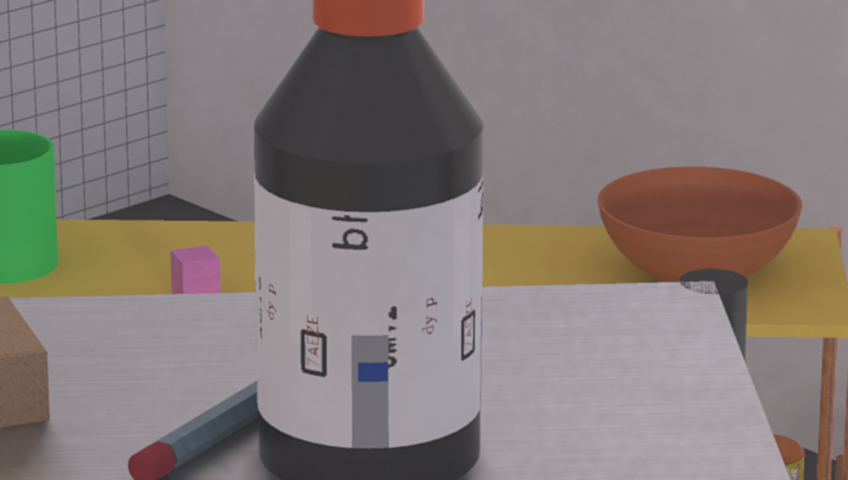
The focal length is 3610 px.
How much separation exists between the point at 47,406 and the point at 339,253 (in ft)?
0.390

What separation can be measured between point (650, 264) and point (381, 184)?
176.5 centimetres

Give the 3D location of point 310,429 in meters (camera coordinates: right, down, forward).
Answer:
(-0.031, 0.052, 0.991)

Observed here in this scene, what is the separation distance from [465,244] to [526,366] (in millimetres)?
105

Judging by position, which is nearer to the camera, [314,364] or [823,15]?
[314,364]

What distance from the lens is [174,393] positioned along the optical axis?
3.477ft

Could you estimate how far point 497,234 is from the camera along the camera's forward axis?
9.332 ft

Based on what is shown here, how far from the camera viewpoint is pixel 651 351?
109.0 centimetres

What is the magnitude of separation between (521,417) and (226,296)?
0.421ft

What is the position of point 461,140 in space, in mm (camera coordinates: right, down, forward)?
(10, -27, 971)

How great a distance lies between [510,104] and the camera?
15.642 feet

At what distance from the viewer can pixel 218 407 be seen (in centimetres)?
102.9

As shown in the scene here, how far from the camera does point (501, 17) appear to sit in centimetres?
473.8

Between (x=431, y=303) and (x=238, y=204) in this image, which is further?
(x=238, y=204)

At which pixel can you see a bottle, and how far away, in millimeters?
(368, 255), 968 millimeters

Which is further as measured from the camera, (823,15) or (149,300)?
(823,15)

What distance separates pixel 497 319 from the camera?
1.113m

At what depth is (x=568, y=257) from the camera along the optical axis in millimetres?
2799
